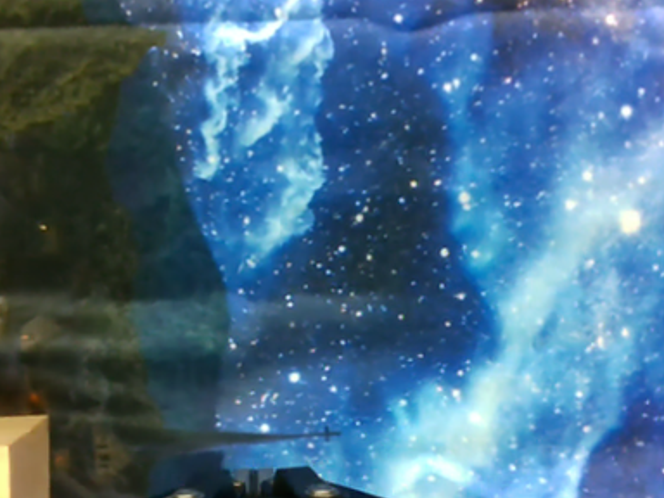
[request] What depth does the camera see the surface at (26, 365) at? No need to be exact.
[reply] 28 centimetres
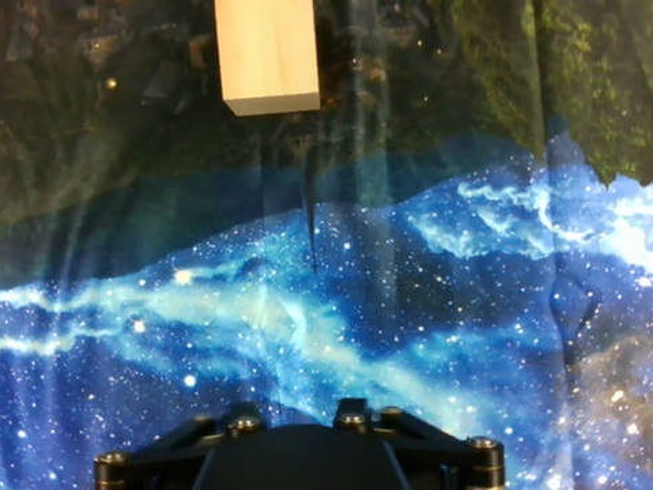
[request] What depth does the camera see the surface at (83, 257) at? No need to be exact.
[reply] 43 centimetres
